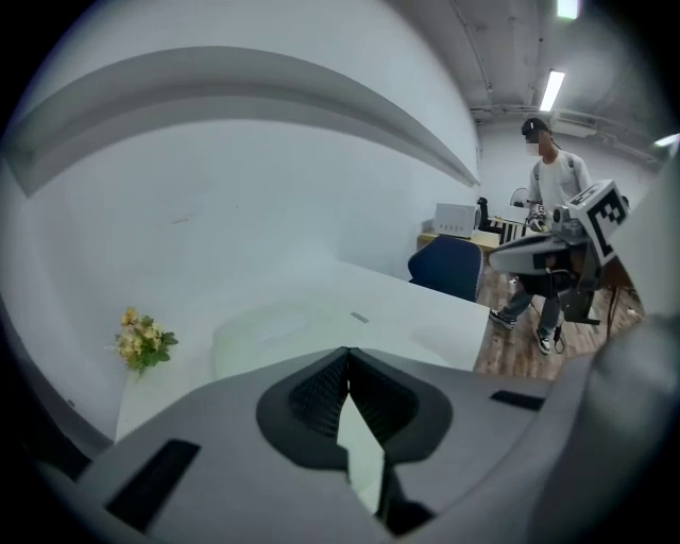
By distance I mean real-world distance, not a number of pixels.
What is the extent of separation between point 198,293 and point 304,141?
635 millimetres

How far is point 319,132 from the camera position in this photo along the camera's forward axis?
0.510 meters

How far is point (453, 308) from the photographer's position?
0.334 m

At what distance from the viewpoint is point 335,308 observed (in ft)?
1.281

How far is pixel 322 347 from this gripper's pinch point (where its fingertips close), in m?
0.195

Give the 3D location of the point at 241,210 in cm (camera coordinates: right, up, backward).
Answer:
(-31.0, 18.8, -43.1)

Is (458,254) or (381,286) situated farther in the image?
(458,254)

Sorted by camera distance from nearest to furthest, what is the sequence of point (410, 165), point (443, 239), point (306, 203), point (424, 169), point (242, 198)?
point (242, 198) < point (306, 203) < point (443, 239) < point (410, 165) < point (424, 169)

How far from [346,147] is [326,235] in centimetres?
41.6

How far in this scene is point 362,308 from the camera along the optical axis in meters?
0.381

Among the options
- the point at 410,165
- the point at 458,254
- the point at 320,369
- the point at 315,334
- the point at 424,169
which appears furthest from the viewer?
the point at 424,169

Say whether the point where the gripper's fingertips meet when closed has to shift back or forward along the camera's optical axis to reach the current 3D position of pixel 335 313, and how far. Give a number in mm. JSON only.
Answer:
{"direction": "forward", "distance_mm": 261}

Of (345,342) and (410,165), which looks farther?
(410,165)

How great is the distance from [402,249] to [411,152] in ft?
2.370

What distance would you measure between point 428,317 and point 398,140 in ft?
3.554

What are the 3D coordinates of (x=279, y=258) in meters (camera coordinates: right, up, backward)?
(-0.225, 0.046, -0.556)

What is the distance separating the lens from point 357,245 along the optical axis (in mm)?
805

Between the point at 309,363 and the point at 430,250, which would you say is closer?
the point at 309,363

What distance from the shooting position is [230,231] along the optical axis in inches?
16.70

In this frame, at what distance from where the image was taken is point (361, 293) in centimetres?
44.1

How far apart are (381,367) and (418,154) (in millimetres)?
1449

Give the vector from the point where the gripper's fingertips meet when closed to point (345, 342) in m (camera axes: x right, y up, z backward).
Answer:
(-0.001, -0.080, -0.175)

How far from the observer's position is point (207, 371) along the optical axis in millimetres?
225

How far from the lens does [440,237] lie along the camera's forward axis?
0.790 metres

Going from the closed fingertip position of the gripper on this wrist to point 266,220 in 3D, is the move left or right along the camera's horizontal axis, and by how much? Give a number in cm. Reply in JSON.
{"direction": "left", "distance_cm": 26.0}

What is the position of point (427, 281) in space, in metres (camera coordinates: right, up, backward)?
(0.482, -0.054, -0.841)

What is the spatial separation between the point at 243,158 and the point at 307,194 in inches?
9.93
